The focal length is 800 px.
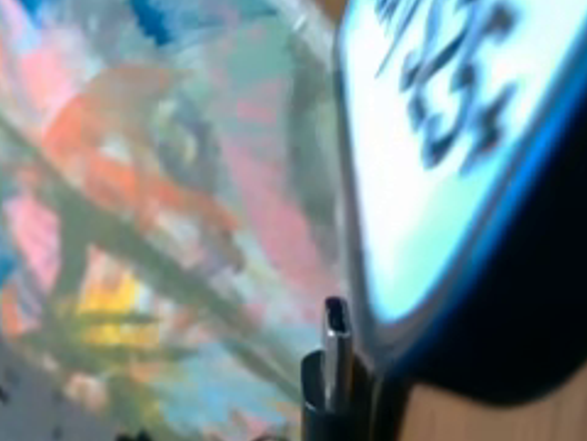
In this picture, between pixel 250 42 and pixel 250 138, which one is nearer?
pixel 250 42

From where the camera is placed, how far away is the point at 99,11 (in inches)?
36.05

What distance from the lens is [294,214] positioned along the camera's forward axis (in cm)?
101.1

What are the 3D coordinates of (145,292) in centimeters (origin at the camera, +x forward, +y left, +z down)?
(121.2, 22.5, 11.1)

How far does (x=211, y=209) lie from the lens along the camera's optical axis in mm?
1054

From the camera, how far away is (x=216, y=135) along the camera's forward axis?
975 millimetres

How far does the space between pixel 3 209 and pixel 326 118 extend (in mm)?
562

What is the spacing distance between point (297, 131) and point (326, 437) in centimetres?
86.0

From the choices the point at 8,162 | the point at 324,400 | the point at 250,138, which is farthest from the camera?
the point at 8,162

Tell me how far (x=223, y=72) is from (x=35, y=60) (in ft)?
0.822

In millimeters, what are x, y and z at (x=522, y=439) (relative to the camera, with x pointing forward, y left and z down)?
(413, -122, 117)

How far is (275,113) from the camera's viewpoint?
925mm

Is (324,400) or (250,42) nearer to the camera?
(324,400)

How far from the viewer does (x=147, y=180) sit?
41.78 inches

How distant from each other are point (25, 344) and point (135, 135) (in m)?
0.587

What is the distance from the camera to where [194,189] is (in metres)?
1.042

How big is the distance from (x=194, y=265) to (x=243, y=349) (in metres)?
0.168

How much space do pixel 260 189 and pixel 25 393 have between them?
695 millimetres

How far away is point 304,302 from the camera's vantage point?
110.5 cm

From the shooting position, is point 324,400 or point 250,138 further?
point 250,138

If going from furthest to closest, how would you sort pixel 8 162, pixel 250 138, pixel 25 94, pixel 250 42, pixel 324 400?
pixel 8 162, pixel 25 94, pixel 250 138, pixel 250 42, pixel 324 400

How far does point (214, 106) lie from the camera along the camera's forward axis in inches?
37.38

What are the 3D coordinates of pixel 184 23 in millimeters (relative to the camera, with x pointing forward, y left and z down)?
(890, 119, -215)
